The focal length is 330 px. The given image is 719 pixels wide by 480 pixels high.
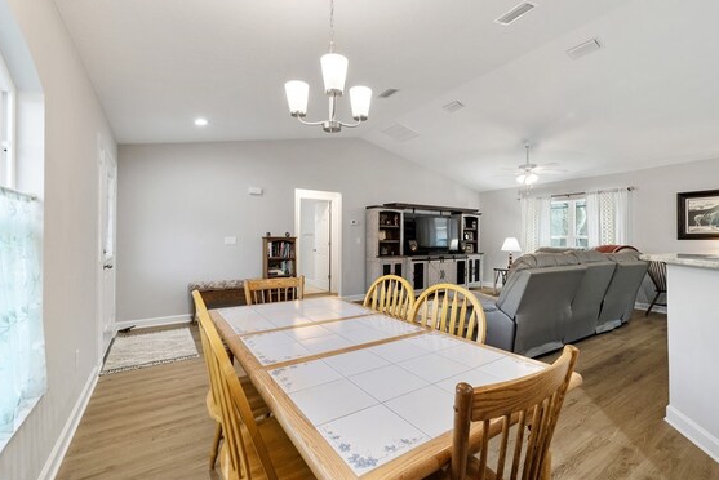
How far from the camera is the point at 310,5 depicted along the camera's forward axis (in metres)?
2.16

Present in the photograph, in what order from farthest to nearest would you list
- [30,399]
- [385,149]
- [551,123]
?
[385,149]
[551,123]
[30,399]

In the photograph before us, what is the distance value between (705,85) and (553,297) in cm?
272

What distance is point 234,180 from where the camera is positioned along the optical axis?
17.1 feet

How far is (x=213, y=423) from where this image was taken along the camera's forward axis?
2.35 metres

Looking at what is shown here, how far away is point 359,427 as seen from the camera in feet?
2.87

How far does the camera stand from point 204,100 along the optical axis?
11.3ft

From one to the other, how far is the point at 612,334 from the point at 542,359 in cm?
139

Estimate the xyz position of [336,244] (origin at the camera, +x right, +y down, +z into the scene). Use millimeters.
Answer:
(-404, 83, 6246)

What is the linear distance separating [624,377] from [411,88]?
141 inches

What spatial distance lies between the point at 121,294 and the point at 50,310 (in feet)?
10.4

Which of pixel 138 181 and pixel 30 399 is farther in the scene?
pixel 138 181

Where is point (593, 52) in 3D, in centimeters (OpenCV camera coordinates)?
(223, -178, 303)

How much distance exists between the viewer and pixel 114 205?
435cm

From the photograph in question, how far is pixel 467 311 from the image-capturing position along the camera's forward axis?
3.29 m

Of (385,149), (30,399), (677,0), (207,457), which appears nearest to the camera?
(30,399)

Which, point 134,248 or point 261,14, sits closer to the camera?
point 261,14

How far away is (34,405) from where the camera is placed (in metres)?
1.56

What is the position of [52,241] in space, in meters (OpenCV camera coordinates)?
(-1.61, 0.01, 1.87)

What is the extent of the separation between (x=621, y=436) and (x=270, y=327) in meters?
2.23

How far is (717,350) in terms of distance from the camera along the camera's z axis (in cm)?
179

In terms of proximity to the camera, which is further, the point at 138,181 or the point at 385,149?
the point at 385,149

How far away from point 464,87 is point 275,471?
165 inches
